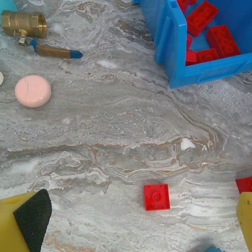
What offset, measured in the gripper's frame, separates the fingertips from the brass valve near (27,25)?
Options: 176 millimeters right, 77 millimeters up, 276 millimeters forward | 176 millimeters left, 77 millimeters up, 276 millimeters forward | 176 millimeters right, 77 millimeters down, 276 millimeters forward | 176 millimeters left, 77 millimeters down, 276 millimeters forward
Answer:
176 millimeters left, 77 millimeters up, 276 millimeters forward
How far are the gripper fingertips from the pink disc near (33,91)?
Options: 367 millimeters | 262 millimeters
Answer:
262 millimeters
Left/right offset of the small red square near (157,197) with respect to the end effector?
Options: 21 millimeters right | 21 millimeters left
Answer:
21 millimeters right
